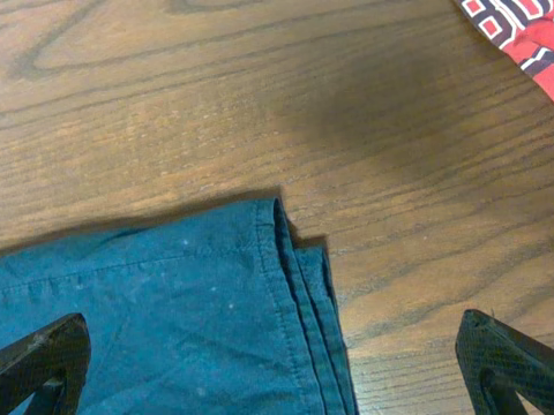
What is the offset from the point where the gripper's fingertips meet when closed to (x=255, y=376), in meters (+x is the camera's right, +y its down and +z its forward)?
(-0.011, 0.067, 0.130)

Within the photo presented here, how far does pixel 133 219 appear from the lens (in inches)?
10.07

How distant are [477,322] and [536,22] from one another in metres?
0.190

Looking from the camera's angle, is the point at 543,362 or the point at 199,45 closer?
the point at 543,362

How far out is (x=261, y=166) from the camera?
0.241m

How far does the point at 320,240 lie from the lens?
228 mm

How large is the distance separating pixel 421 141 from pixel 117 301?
0.218 meters

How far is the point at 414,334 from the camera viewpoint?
0.694 feet

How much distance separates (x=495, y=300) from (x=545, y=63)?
0.130 meters

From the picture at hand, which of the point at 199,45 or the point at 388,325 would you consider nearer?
the point at 388,325

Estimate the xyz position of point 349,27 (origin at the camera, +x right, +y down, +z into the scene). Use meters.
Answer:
(0.046, -0.116, 0.240)

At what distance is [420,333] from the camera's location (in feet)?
0.692

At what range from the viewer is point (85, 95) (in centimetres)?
27.5

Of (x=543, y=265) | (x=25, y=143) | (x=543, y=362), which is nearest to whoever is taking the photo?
(x=543, y=362)

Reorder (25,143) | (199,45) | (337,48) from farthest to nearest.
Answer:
(25,143) → (199,45) → (337,48)

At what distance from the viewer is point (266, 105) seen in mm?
246

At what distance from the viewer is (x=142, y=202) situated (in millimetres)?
256

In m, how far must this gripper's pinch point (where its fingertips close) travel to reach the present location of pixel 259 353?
0.141

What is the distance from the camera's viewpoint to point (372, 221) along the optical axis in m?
0.223

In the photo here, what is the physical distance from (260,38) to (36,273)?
8.72 inches

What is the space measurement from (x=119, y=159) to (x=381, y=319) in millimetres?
204

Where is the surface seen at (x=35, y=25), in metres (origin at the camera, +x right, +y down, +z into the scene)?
(-0.193, -0.145, 0.292)

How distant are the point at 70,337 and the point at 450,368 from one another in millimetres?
195

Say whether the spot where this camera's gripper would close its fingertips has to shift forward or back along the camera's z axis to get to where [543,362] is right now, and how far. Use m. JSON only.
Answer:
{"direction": "back", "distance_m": 0.027}

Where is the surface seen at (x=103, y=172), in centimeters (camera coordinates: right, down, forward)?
(-12.4, -2.5, 26.4)

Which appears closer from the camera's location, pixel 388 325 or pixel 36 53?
pixel 388 325

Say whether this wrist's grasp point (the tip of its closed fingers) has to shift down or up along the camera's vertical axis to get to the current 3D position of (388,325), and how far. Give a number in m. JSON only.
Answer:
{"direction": "down", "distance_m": 0.033}
